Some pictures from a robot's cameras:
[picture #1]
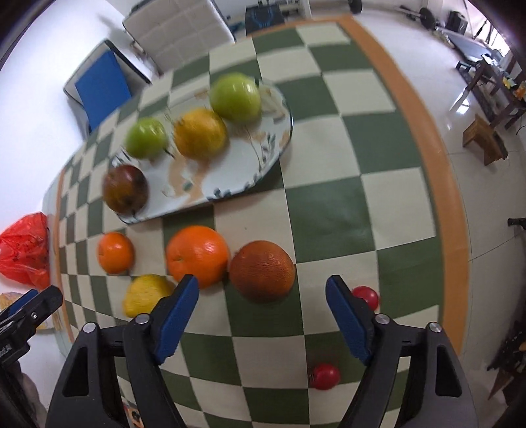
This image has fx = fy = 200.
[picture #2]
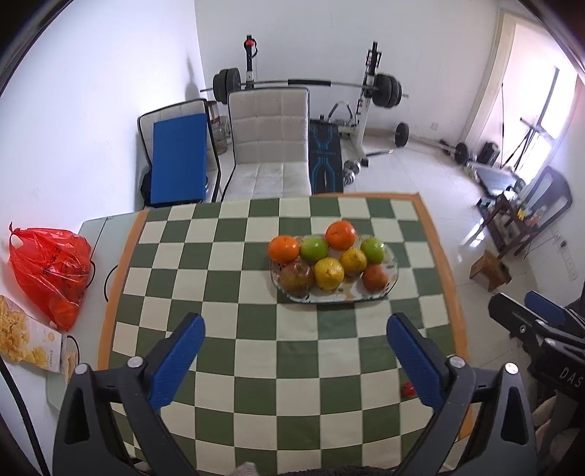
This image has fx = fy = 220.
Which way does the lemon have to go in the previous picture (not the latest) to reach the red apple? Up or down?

up

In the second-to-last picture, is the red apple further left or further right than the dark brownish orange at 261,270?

left

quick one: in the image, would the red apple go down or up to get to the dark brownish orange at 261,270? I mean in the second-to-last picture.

down

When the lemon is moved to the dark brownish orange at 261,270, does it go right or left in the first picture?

right

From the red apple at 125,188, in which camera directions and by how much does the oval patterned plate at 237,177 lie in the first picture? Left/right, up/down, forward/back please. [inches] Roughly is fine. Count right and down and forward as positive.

5, 0, 0

